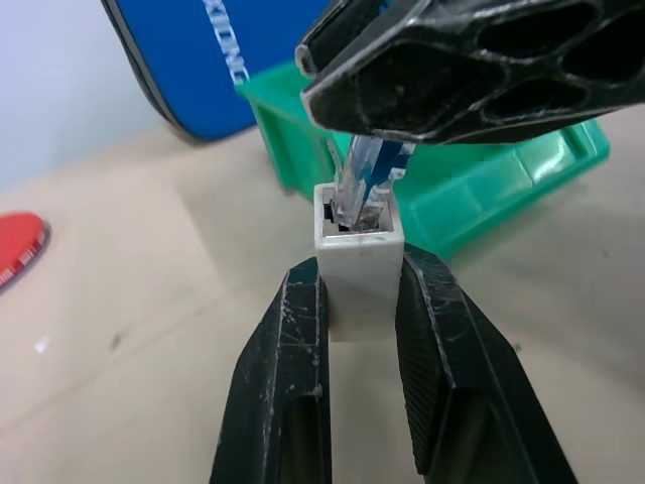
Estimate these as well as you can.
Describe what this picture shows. Black robotic gripper parts work with a small white connector-like block and a clear plug above a pale surface, with a green container, a blue object and a red round object around them.
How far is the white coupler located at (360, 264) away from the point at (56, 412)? 7.3 inches
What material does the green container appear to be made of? Shiny plastic
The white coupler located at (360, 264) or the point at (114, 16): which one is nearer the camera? the white coupler located at (360, 264)
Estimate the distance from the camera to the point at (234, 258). 10.0 inches
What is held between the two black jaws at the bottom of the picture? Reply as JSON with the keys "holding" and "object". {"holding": true, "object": "small white block with a square opening"}
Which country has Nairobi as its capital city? Kenya
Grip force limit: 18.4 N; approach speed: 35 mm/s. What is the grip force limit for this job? The grip force limit is 18.4 N.
